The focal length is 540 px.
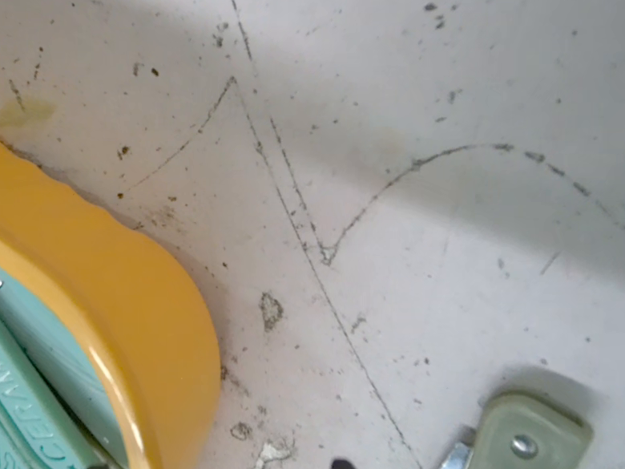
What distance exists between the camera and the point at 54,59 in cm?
16.4

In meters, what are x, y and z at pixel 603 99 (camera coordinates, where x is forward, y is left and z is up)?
(0.135, -0.064, 0.029)

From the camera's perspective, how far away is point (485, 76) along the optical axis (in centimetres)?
13.9

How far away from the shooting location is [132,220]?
16.9 centimetres

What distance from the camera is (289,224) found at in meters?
0.157

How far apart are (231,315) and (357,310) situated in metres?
0.038

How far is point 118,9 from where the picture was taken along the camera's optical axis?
0.510 ft

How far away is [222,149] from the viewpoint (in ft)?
0.515

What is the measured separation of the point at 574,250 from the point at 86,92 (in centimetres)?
14.4

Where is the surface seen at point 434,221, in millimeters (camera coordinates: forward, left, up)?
(149, -30, 4)

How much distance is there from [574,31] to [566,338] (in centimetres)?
6.8

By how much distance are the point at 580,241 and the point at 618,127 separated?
26 mm

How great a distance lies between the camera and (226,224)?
161 mm

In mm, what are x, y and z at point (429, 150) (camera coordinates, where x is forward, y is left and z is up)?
(145, -28, 21)

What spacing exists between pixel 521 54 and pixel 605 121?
23mm

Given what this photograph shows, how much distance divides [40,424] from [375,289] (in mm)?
115

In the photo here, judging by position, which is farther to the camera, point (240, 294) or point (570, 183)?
point (240, 294)

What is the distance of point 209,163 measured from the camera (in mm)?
158

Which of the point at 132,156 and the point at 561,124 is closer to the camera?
the point at 561,124

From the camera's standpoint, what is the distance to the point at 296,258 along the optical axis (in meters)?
0.158

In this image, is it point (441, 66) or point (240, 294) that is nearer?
point (441, 66)
